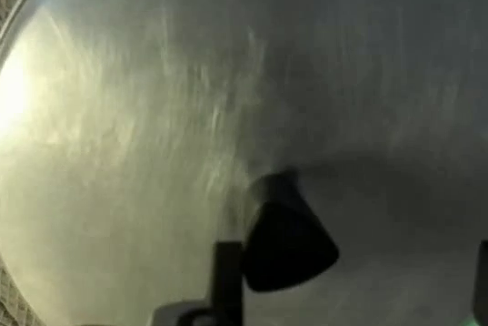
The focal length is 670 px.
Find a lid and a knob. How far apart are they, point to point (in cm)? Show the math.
Lid: pixel (150, 92), depth ≈ 17.1 cm
Knob: pixel (288, 248), depth ≈ 15.5 cm
Offset across the image ≈ 5.2 cm
Depth offset = 17.1 - 15.5 = 1.6 cm
Distance = √(offset across the image² + depth offset²) = √(5.2² + 1.6²) = 5.4 cm
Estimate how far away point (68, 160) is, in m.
0.179
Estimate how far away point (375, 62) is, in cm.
17.2
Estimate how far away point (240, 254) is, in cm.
15.3
